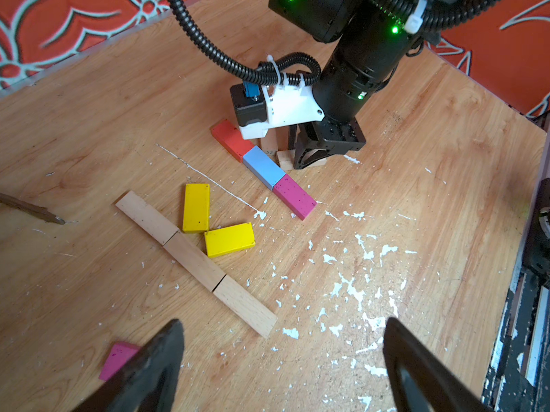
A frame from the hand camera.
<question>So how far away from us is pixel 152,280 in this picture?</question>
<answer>Maybe 0.273 meters.</answer>
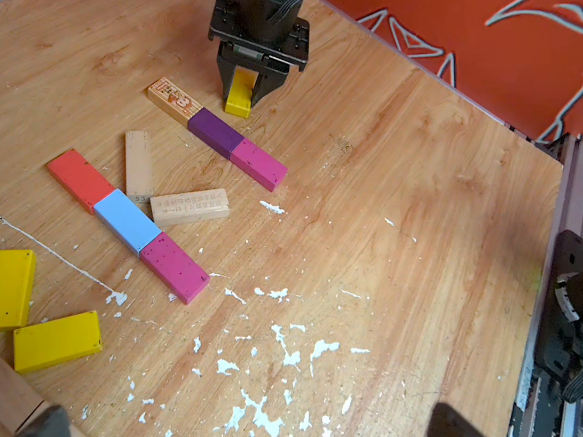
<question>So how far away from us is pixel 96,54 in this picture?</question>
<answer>Maybe 0.408 meters.</answer>
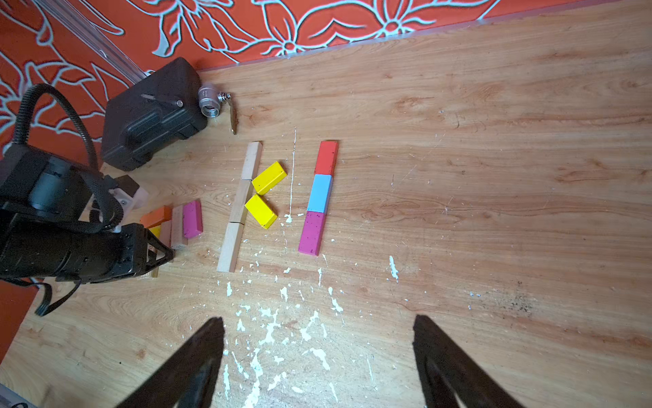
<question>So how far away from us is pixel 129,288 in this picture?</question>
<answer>Maybe 0.427 meters.</answer>
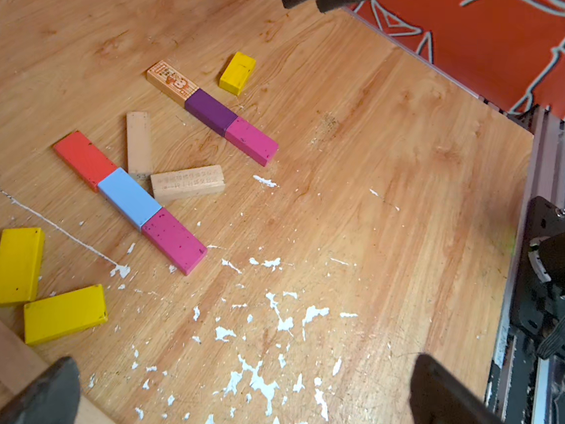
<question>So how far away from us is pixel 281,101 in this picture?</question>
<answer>Maybe 0.443 meters.</answer>
